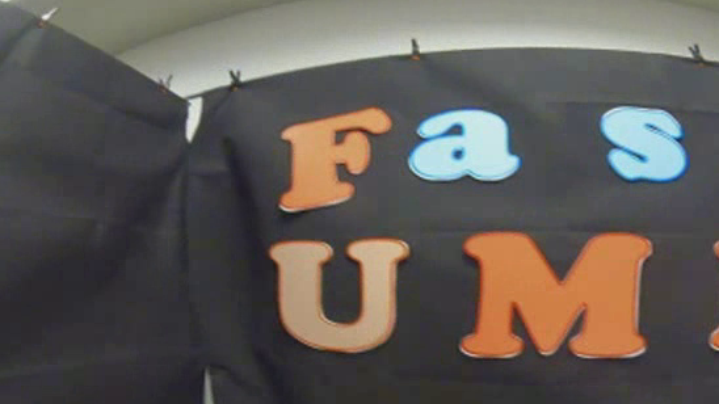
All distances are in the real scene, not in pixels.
dist the spot at x=112, y=30 to the spot at x=643, y=120: 2.206m
distance from camera to the spot at x=579, y=55: 0.877m
the spot at x=415, y=262 z-depth: 0.853m
viewer distance to the spot at x=697, y=242: 0.626m
